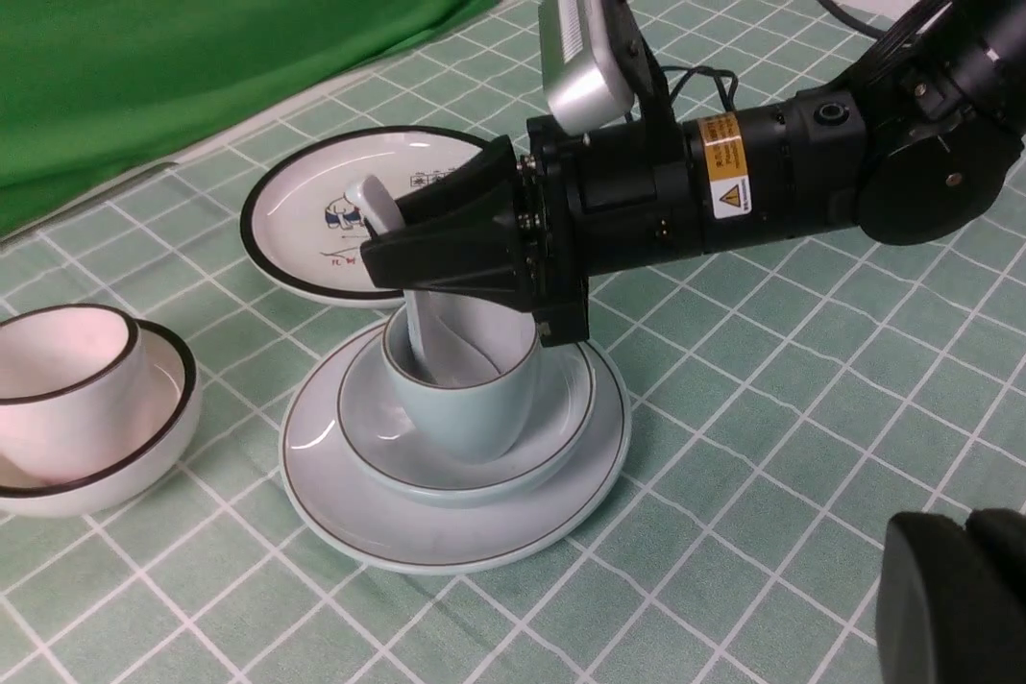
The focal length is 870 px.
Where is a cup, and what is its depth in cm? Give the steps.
Position in the image: (74, 368)
Opposite edges: (75, 305), (75, 478)
Size in the image = 478 − 305 = 173 px
Physical size ≈ 8.6 cm
Depth = focal length × physical size / size in the image = 870 × 8.6 / 173 = 43.2 cm
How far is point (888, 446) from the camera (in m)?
0.48
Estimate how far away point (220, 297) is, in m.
0.55
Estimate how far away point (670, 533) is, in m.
0.43
